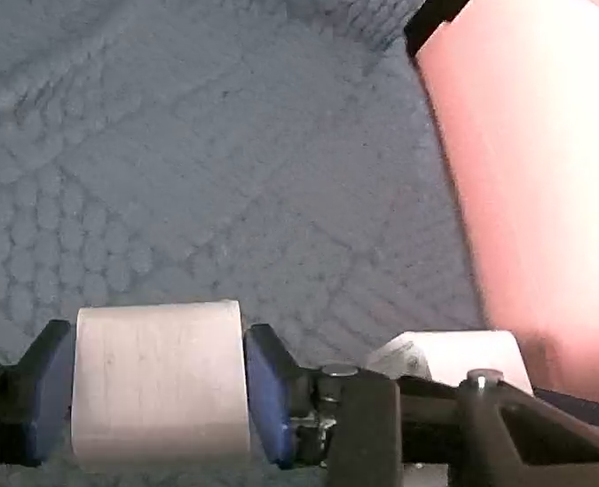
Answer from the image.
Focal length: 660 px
farther from lens, the point at (501, 324) or the point at (386, 327) - The point at (501, 324).
line length the point at (516, 259) to the point at (77, 292) - 227 mm.
point-to-point distance the point at (10, 148)–the point at (591, 23) - 290 mm.
farther target (the point at (10, 148), the point at (516, 259)) - The point at (516, 259).
the point at (591, 23)/the point at (418, 364) farther from lens - The point at (591, 23).
the point at (77, 292) camera distance - 216 mm.
